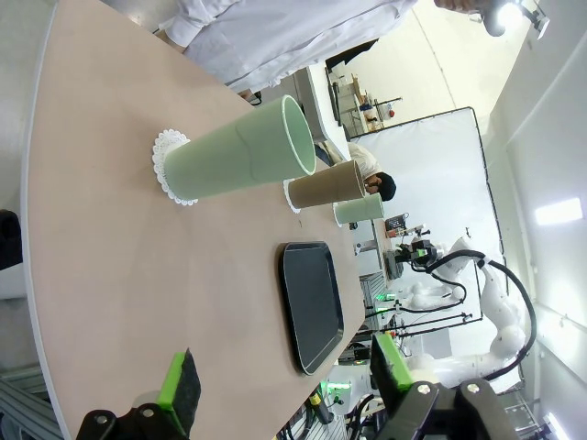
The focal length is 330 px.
### Not the pixel distance, the real one: how far is pixel [525, 199] from pixel [317, 332]? Tell me briefly.
The distance from pixel [525, 199] to pixel [317, 332] is 3.60 meters.

### Figure out whether pixel [317, 332] or pixel [396, 109] is nearer the camera. Tell me briefly.
The nearer to the camera, of pixel [396, 109] and pixel [317, 332], is pixel [317, 332].

### how far away is pixel [438, 202] from the camera in this shot
Tell me briefly.
The estimated depth of pixel [438, 202] from the camera is 3.45 meters.

### distance camera pixel [263, 310]
Tell me briefly.
Pixel [263, 310] lies at roughly 0.52 meters from the camera.

### What is the distance between pixel [328, 34] and pixel [396, 109], measured point to point? Tell me briefly.
The vector from pixel [328, 34] to pixel [396, 109] has a length of 4.40 meters.

### As seen in the photo, which lies farther from the camera: pixel [467, 91] or pixel [525, 199]? Tell me briefly.
Between pixel [467, 91] and pixel [525, 199], the object deeper in the scene is pixel [467, 91].

